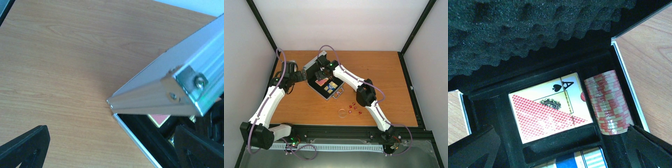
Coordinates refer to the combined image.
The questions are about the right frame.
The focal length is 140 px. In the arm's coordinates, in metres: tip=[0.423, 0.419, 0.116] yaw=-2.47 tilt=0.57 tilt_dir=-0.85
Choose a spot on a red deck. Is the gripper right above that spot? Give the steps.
Red deck: at (549, 108)
Spot straight below the gripper: (564, 118)
Gap right in the picture ≈ -0.017 m
Gap up in the picture ≈ 0.012 m
Picture right, in the arm's axes = (cos(yaw), sin(yaw)) = (cos(-2.47), sin(-2.47)) = (-0.783, -0.622)
Picture up, in the arm's axes = (-sin(yaw), cos(yaw)) = (0.622, -0.783)
Move = gap right × picture right + gap up × picture up = -0.017 × (-0.783, -0.622) + 0.012 × (0.622, -0.783) = (0.021, 0.001) m
Target = tip + move = (0.423, 0.419) + (0.021, 0.001) = (0.444, 0.420) m
Length of the move = √(0.021² + 0.001²) = 0.021 m
Lined up (within 0.02 m)? 0.021 ≥ 0.02, so no
